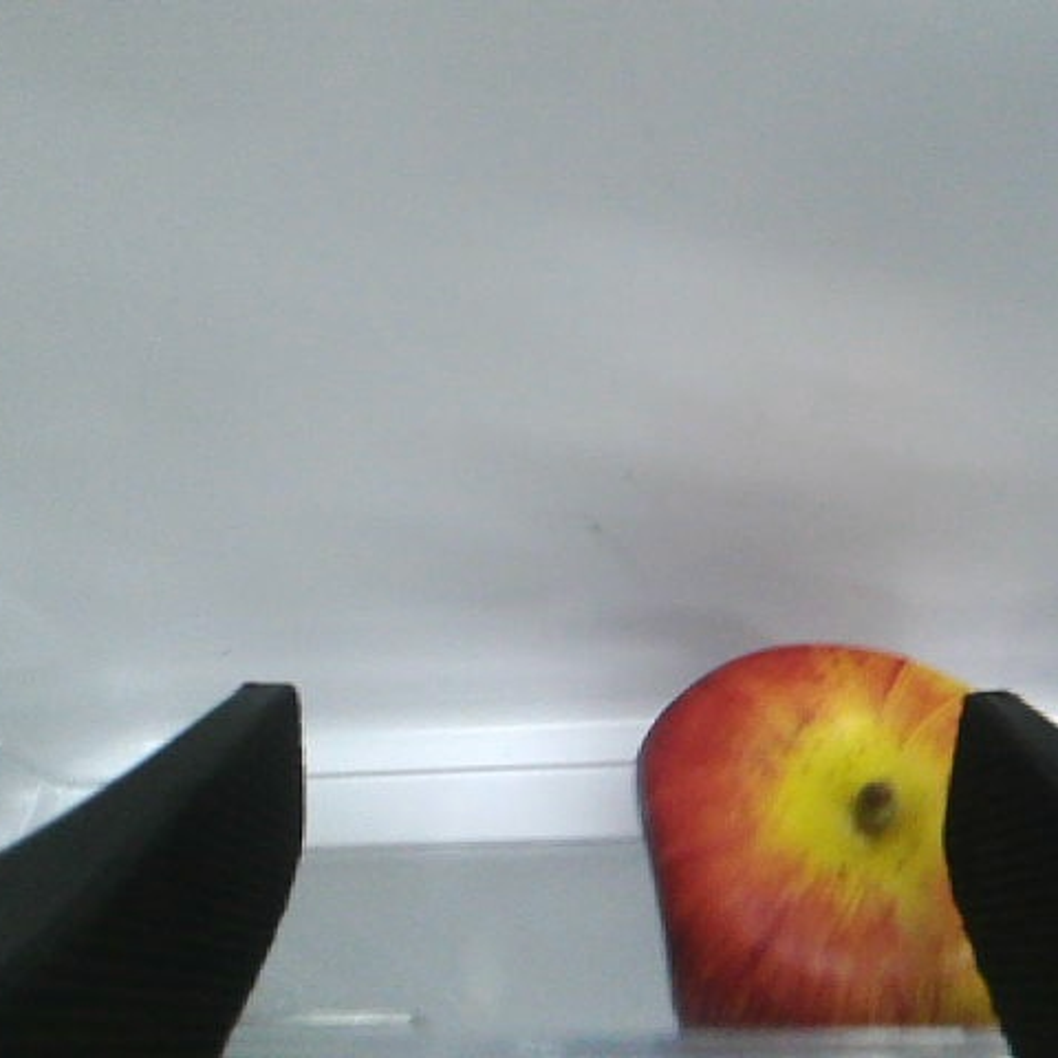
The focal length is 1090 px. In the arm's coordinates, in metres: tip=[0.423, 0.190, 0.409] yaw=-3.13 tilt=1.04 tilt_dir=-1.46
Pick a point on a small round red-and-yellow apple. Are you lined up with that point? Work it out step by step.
Small round red-and-yellow apple: pixel (814, 847)
Where the gripper would land if lowered vertically: (696, 931)
Offset right in the image ≈ 0.019 m
Offset up in the image ≈ 0.011 m
Image right, in the arm's axes = (cos(yaw), sin(yaw)) = (cos(-3.13), sin(-3.13)) = (-1.000, -0.012)
Image up, in the arm's axes = (-sin(yaw), cos(yaw)) = (0.012, -1.000)
Move = offset right × image right + offset up × image up = 0.019 × (-1.000, -0.012) + 0.011 × (0.012, -1.000) = (-0.019, -0.011) m
Target = tip + move = (0.423, 0.190) + (-0.019, -0.011) = (0.404, 0.179) m
Distance to move = √((-0.019)² + (-0.011)²) = 0.022 m
Lined up (within 0.02 m)? 0.022 ≥ 0.02, so no
